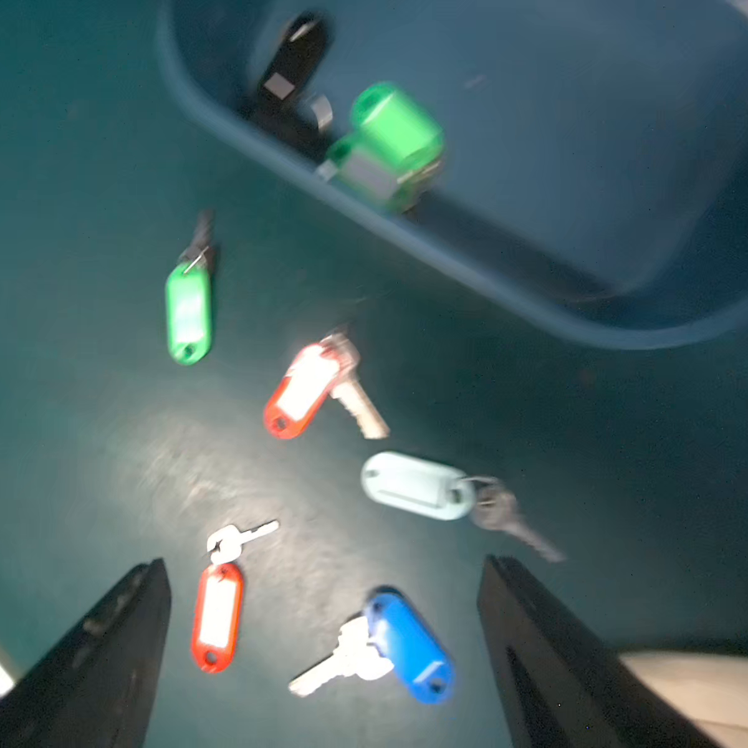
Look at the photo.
> From the gripper's perspective, how far above or below its aim is the green-tagged key? No need to be exact.
up: 22 millimetres
> Find the distance between the green-tagged key and the camera. No need to be exact.
222 millimetres
> The gripper must shift which way to line up with the green-tagged key, left or right?
left
